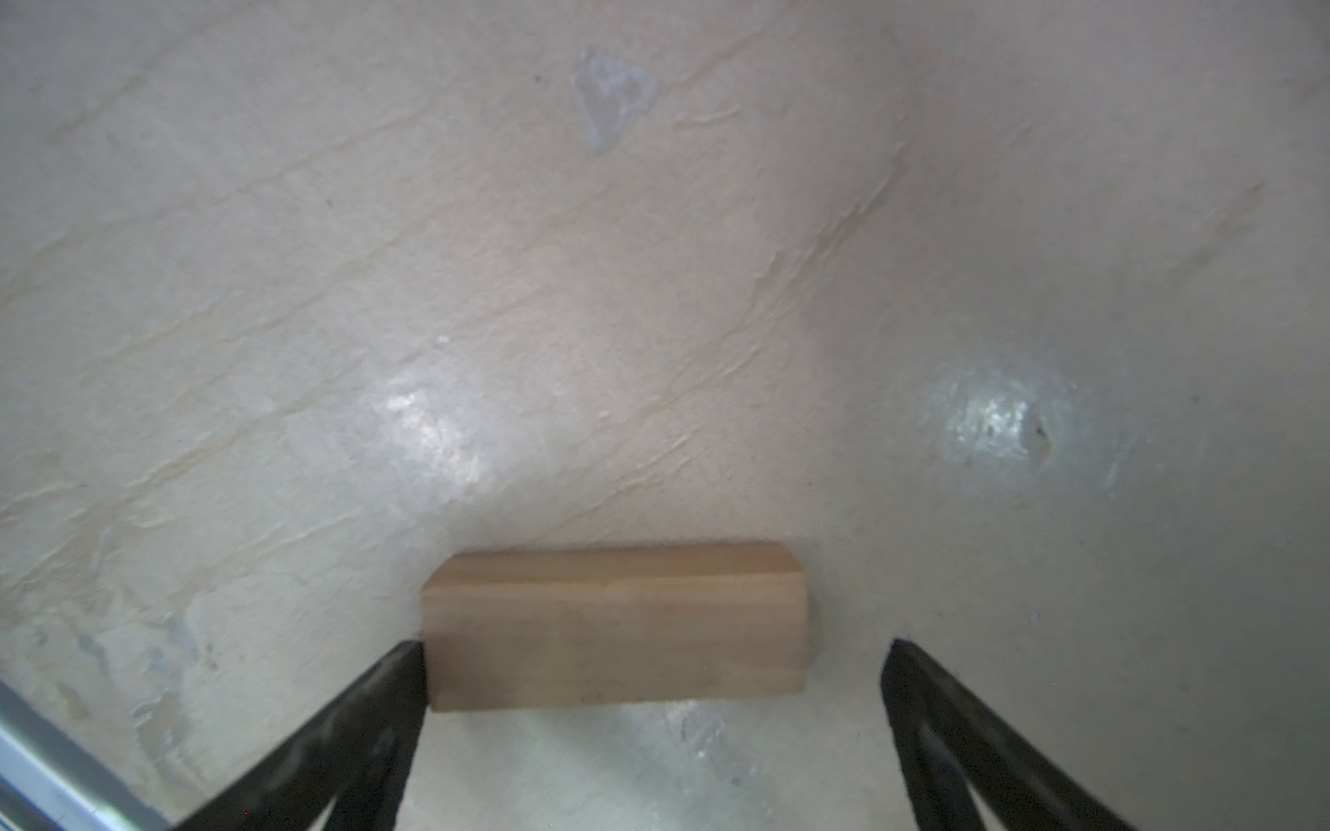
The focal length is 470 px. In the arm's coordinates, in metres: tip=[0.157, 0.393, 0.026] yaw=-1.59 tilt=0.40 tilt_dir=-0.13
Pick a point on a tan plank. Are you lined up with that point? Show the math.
Tan plank: pixel (615, 625)
Spot straight below the gripper: (652, 676)
Offset right in the image ≈ -0.008 m
Offset up in the image ≈ 0.011 m
Image right, in the arm's axes = (cos(yaw), sin(yaw)) = (cos(-1.59), sin(-1.59)) = (-0.019, -1.000)
Image up, in the arm's axes = (-sin(yaw), cos(yaw)) = (1.000, -0.019)
Move = offset right · image right + offset up · image up = -0.008 · (-0.019, -1.000) + 0.011 · (1.000, -0.019) = (0.011, 0.008) m
Goal = tip + move = (0.157, 0.393) + (0.011, 0.008) = (0.168, 0.401) m
Distance to move = √(0.011² + 0.008²) = 0.014 m
Lined up (within 0.02 m)? 0.014 < 0.02, so yes
